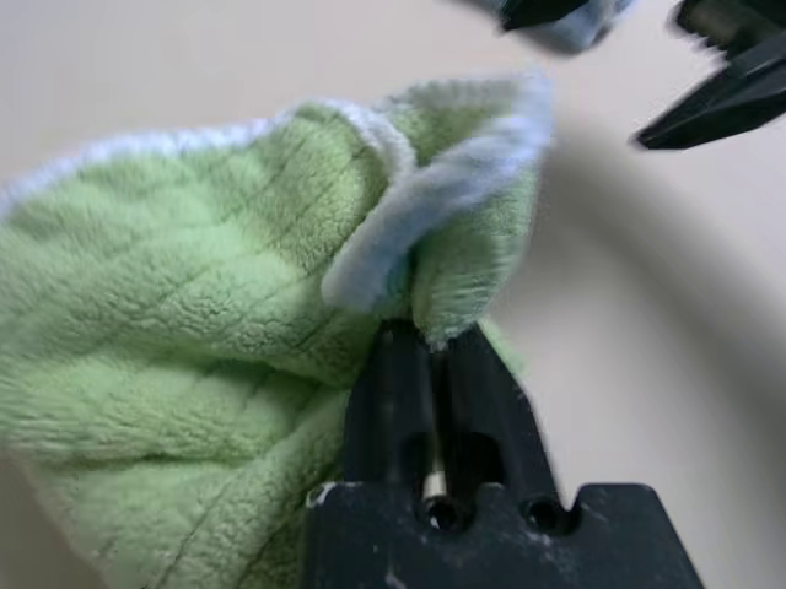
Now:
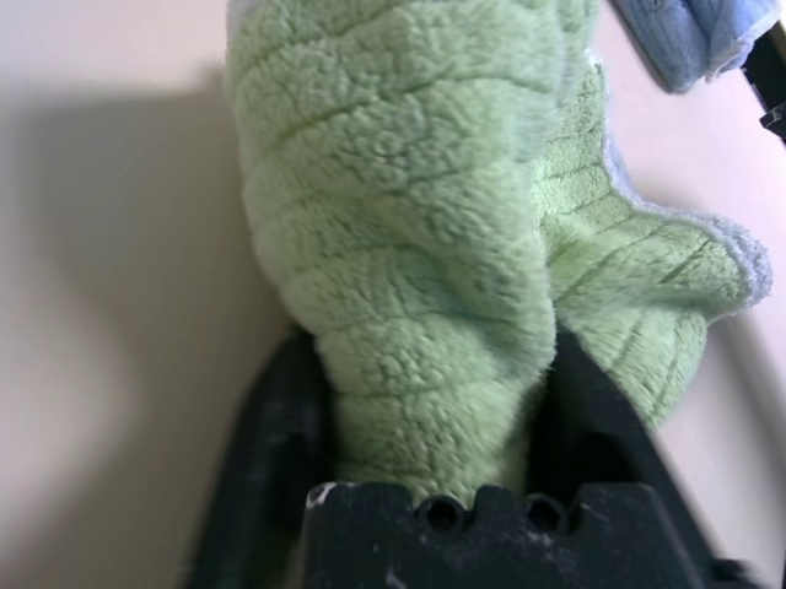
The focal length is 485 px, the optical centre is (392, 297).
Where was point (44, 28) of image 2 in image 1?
out of view
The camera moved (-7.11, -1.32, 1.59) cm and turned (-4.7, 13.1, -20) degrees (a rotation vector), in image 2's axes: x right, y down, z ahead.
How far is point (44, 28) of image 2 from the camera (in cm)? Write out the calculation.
In image 1: out of view, so can't triangulate
Depth by eye ~ 10.3 cm
